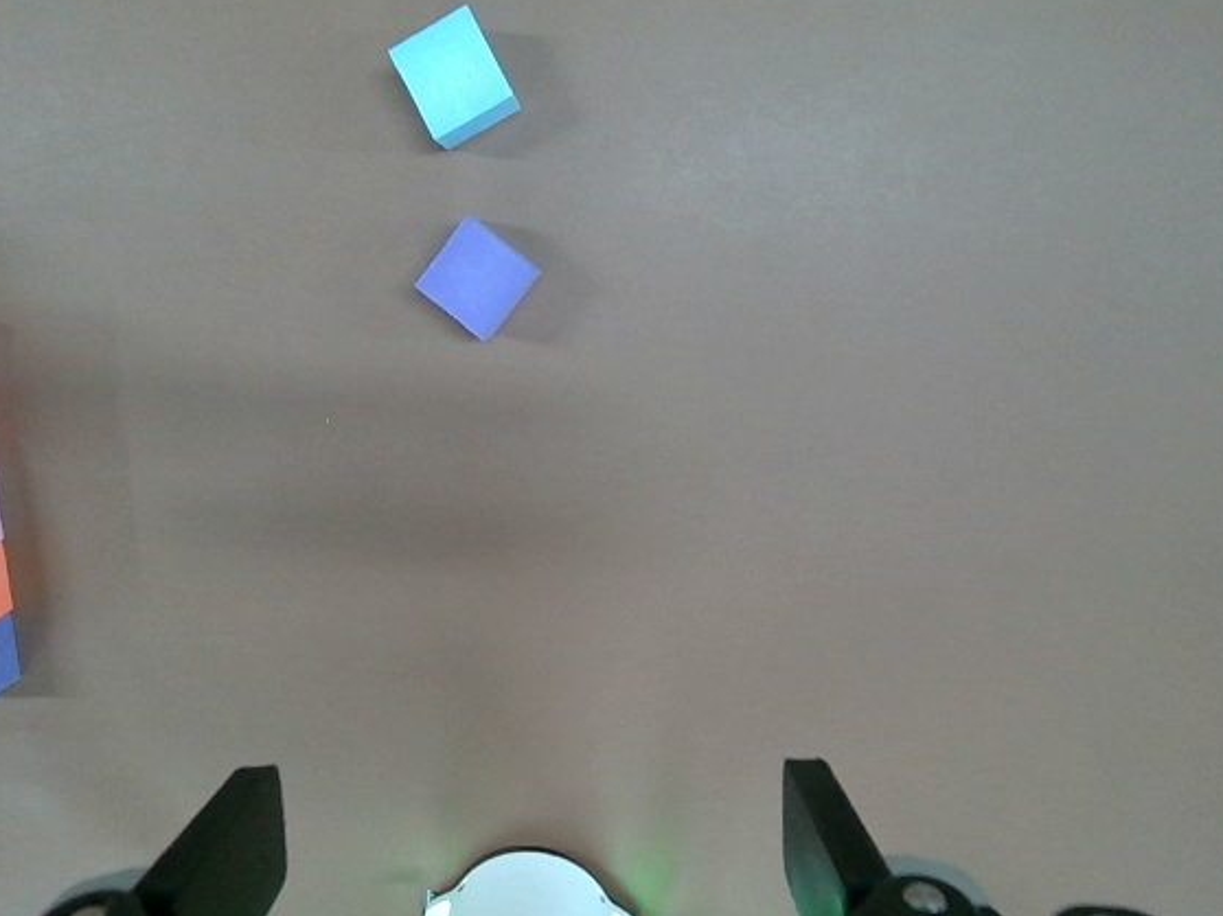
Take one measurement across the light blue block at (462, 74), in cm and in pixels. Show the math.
Real span: about 5.9 cm
Opposite edges: (413, 100), (494, 58)
Span in pixels = sqrt((494 - 413)^2 + (100 - 58)^2) = 91 px
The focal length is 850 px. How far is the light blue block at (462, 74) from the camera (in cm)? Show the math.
Depth = focal length * real span / span in pixels = 850 * 5.9 / 91 = 55.1 cm
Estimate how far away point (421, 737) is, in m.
0.720
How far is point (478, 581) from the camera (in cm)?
68.4
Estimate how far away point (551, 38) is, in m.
0.585
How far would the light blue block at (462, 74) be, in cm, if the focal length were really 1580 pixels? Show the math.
Depth = focal length * real span / span in pixels = 1580 * 5.9 / 91 = 102.4 cm
